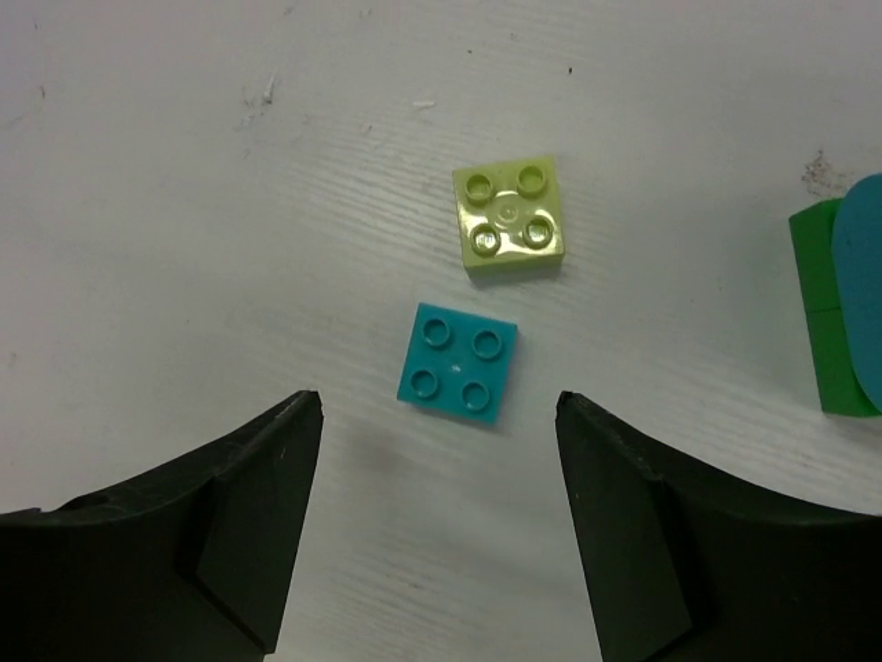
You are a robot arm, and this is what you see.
As the image shows it, is the green lego at column 844, row 399 left or right of the cyan lego at column 455, row 373? right
Along the horizontal axis, is the end effector right of the yellow-green lego at column 510, row 199? no
If someone slid the green lego at column 844, row 399 over to the yellow-green lego at column 510, row 199, would it travel up or down in the frame? up
If someone slid the cyan lego at column 455, row 373 over to the yellow-green lego at column 510, row 199, would it travel up or down in the frame? up
